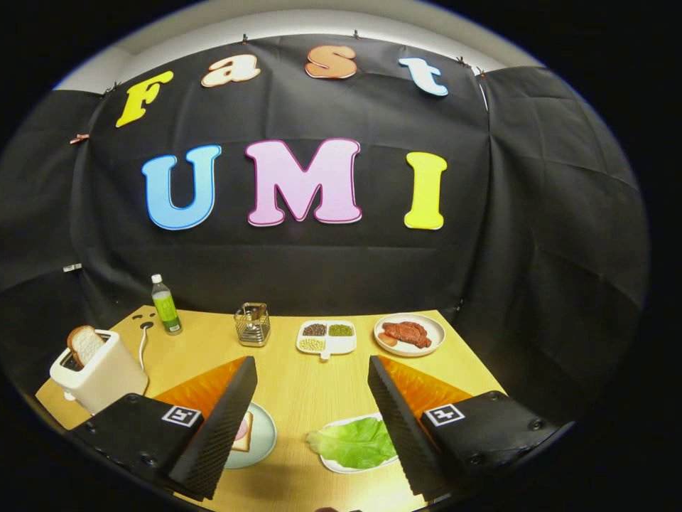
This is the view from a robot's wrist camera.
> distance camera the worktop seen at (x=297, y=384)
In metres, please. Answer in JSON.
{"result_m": 0.423}
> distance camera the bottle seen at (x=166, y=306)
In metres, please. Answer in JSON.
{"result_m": 0.525}
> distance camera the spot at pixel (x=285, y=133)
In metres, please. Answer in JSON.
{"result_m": 0.633}
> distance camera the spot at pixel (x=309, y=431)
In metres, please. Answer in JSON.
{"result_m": 0.292}
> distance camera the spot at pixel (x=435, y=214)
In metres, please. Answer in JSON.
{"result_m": 0.780}
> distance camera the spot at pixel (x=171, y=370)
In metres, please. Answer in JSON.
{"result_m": 0.388}
